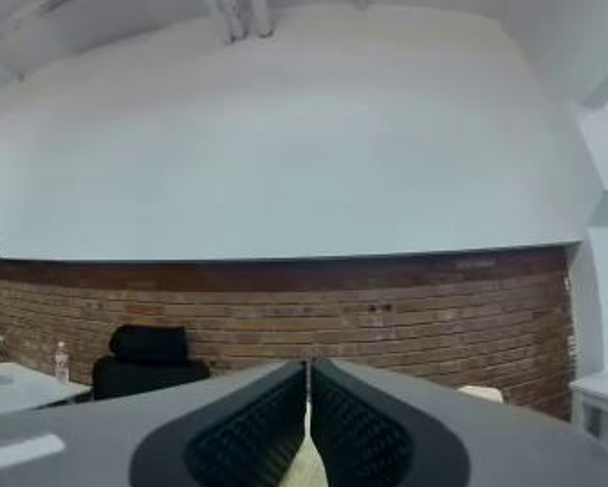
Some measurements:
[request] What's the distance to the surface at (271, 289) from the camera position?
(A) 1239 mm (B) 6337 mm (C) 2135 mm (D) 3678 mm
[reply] (A)
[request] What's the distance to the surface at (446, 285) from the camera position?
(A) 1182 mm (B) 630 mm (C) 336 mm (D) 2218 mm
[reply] (A)
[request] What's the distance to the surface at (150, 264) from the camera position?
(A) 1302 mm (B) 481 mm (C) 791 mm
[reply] (A)
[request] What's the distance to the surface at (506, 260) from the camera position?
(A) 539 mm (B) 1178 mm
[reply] (B)
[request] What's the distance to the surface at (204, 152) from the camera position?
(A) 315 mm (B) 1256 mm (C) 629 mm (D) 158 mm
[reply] (B)
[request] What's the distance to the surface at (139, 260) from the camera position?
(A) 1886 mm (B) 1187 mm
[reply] (B)
